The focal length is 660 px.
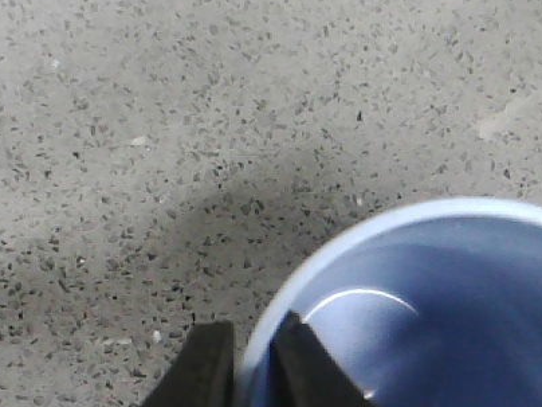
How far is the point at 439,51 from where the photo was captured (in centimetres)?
23.3

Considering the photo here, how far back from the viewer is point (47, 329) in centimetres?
19.5

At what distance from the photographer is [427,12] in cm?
23.5

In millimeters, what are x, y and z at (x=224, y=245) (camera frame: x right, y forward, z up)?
(-15, 208, -13)

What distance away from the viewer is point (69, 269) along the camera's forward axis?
7.86 inches

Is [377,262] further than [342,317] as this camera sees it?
No

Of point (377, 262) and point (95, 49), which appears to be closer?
point (377, 262)

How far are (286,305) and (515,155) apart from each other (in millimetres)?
145

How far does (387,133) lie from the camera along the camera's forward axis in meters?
0.22

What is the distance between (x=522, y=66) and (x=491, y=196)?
0.05 m

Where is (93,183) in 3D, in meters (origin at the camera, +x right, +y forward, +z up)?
(-0.056, 0.205, 0.006)

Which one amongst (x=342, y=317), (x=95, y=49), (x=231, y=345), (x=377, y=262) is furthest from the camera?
(x=95, y=49)

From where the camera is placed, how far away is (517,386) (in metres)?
0.16

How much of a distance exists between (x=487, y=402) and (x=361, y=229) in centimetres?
8.0

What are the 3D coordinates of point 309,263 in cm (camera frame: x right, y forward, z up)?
(0.7, 11.8, -1.1)

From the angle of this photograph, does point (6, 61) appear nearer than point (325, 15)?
Yes

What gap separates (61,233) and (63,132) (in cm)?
3.2

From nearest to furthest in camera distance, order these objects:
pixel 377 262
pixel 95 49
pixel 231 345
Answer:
1. pixel 231 345
2. pixel 377 262
3. pixel 95 49

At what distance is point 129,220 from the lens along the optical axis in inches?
8.07

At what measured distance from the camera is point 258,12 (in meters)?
0.23

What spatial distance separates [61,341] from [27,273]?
2.3 centimetres

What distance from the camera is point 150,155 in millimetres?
210

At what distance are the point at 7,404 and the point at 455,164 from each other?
0.16m
